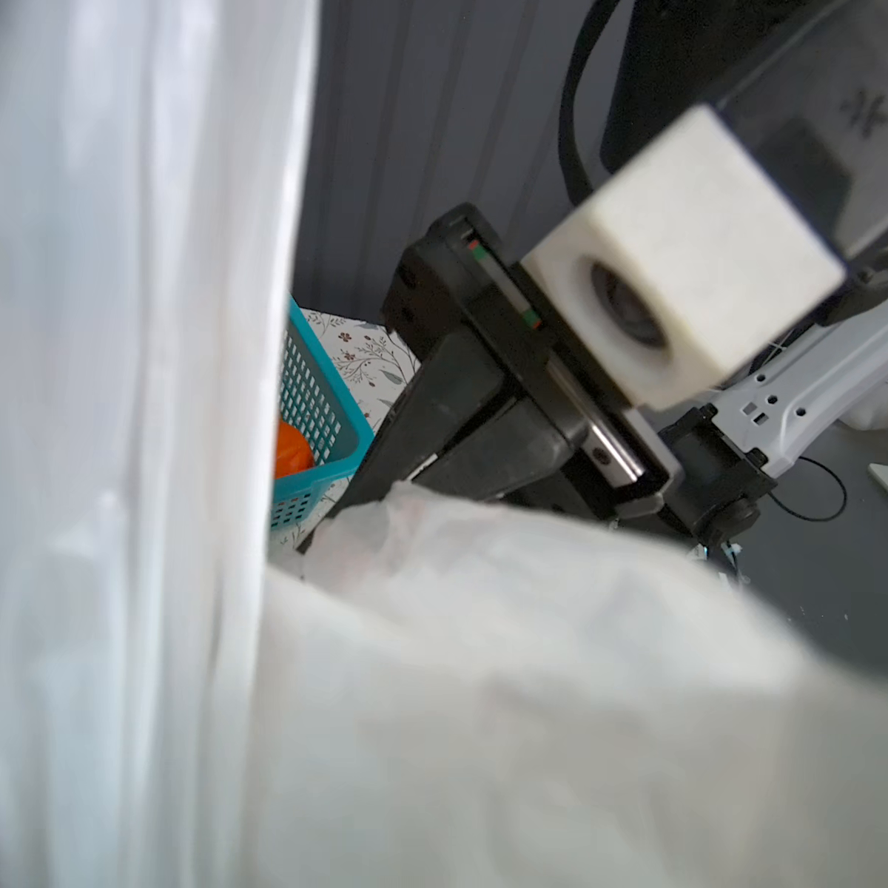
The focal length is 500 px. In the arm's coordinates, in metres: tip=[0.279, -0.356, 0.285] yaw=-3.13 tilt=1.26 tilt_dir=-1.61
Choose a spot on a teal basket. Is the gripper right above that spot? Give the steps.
Teal basket: at (320, 411)
Going straight down, the gripper lands: below the image
Gap right in the image: about -0.018 m
Gap up in the image: about 0.282 m
Image right, in the arm's axes = (cos(yaw), sin(yaw)) = (cos(-3.13), sin(-3.13)) = (-1.000, -0.012)
Image up, in the arm's axes = (-sin(yaw), cos(yaw)) = (0.012, -1.000)
Move = gap right * image right + gap up * image up = -0.018 * (-1.000, -0.012) + 0.282 * (0.012, -1.000) = (0.021, -0.282) m
Target = tip + move = (0.279, -0.356) + (0.021, -0.282) = (0.300, -0.638) m
Distance to move = sqrt(0.021^2 + (-0.282)^2) = 0.283 m
Lined up (within 0.02 m)? 0.283 >= 0.02, so no
